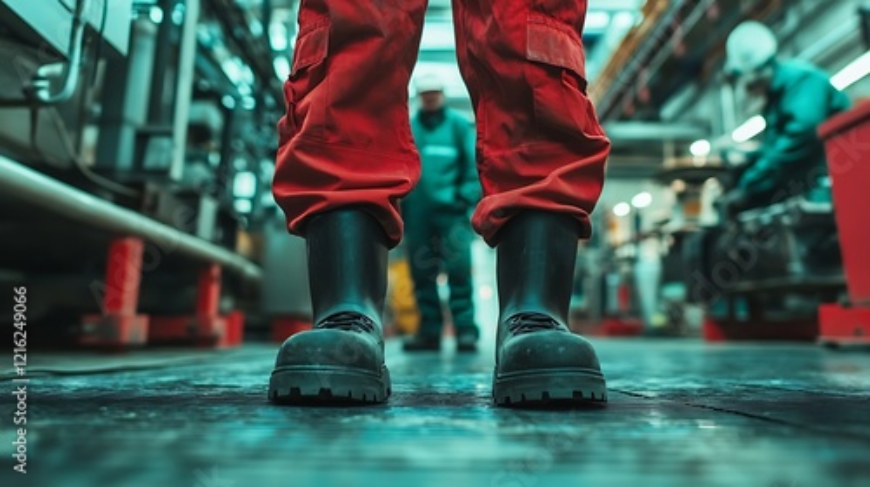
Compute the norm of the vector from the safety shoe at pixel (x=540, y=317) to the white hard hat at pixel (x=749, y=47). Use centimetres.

248.2 centimetres

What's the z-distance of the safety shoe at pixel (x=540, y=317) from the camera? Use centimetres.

101.1 centimetres

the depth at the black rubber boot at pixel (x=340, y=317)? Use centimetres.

100.9 centimetres

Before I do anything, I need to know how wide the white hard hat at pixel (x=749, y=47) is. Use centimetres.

22.5 centimetres

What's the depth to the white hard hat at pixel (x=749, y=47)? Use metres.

3.097 metres

